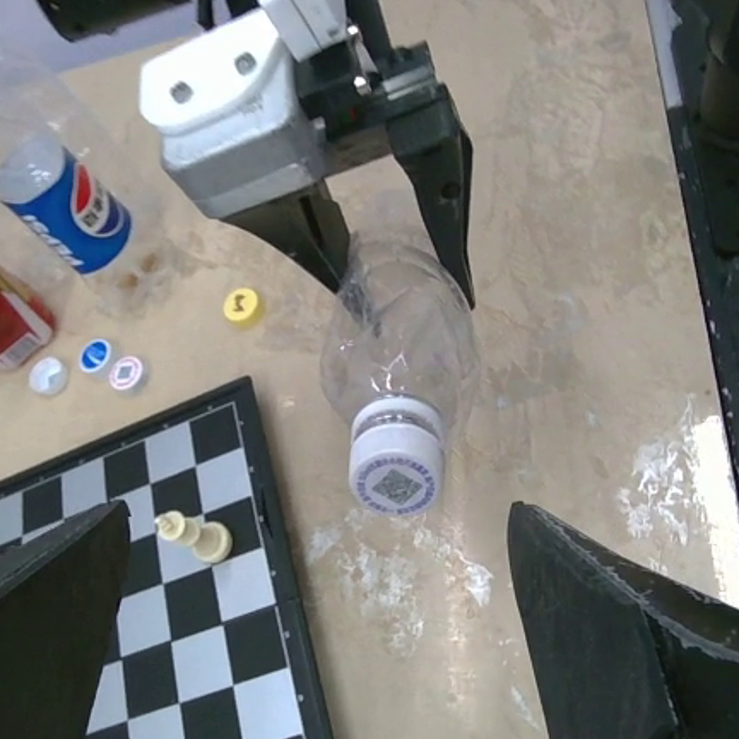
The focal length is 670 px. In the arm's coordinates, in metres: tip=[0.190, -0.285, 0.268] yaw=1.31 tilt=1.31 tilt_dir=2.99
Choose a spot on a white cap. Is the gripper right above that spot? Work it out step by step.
White cap: pixel (397, 449)
Going straight down, the gripper lands at: (497, 647)
Gap right in the picture ≈ 0.008 m (measured in the arm's xy plane; from this camera angle, the point appears left of the landing spot)
Gap up in the picture ≈ 0.033 m
Picture right, in the arm's axes = (cos(yaw), sin(yaw)) = (cos(1.31), sin(1.31)) = (0.258, 0.966)
Picture up, in the arm's axes = (-sin(yaw), cos(yaw)) = (-0.966, 0.258)
Move = gap right × picture right + gap up × picture up = 0.008 × (0.258, 0.966) + 0.033 × (-0.966, 0.258) = (-0.030, 0.016) m
Goal = tip + move = (0.190, -0.285) + (-0.030, 0.016) = (0.160, -0.269) m
Length of the move = √((-0.030)² + 0.016²) = 0.034 m
Lined up (within 0.02 m)? 0.034 ≥ 0.02, so no
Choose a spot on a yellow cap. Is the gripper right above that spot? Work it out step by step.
Yellow cap: pixel (242, 303)
Going straight down, the gripper lands at: (497, 647)
Gap right in the picture ≈ -0.165 m
Gap up in the picture ≈ 0.251 m
Picture right, in the arm's axes = (cos(yaw), sin(yaw)) = (cos(1.31), sin(1.31)) = (0.258, 0.966)
Picture up, in the arm's axes = (-sin(yaw), cos(yaw)) = (-0.966, 0.258)
Move = gap right × picture right + gap up × picture up = -0.165 × (0.258, 0.966) + 0.251 × (-0.966, 0.258) = (-0.285, -0.095) m
Goal = tip + move = (0.190, -0.285) + (-0.285, -0.095) = (-0.095, -0.380) m
Length of the move = √((-0.285)² + (-0.095)²) = 0.300 m
Lined up (within 0.02 m)? 0.300 ≥ 0.02, so no
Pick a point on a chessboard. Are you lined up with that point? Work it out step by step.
Chessboard: pixel (211, 724)
Going straight down, the gripper lands at: (497, 647)
Gap right in the picture ≈ -0.161 m
Gap up in the picture ≈ -0.038 m
Picture right, in the arm's axes = (cos(yaw), sin(yaw)) = (cos(1.31), sin(1.31)) = (0.258, 0.966)
Picture up, in the arm's axes = (-sin(yaw), cos(yaw)) = (-0.966, 0.258)
Move = gap right × picture right + gap up × picture up = -0.161 × (0.258, 0.966) + (-0.038) × (-0.966, 0.258) = (-0.005, -0.165) m
Goal = tip + move = (0.190, -0.285) + (-0.005, -0.165) = (0.185, -0.450) m
Length of the move = √((-0.005)² + (-0.165)²) = 0.165 m
Lined up (within 0.02 m)? 0.165 ≥ 0.02, so no
